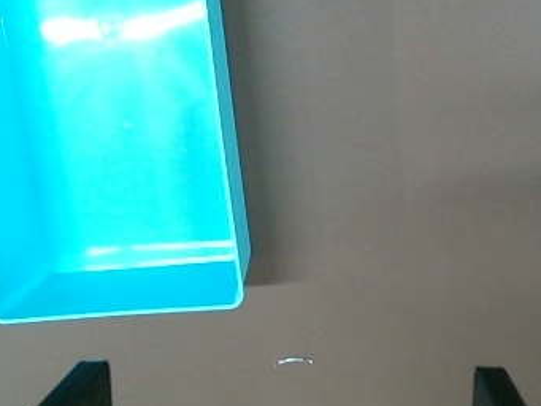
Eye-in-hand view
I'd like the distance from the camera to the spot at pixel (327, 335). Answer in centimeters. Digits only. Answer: 67.0
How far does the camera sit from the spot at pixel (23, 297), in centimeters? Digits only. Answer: 63.5
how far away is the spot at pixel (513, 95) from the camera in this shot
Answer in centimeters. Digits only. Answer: 58.0
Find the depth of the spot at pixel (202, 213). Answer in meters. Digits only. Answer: 0.655
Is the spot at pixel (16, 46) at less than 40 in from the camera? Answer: yes
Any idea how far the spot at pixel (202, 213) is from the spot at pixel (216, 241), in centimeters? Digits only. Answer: 3.4
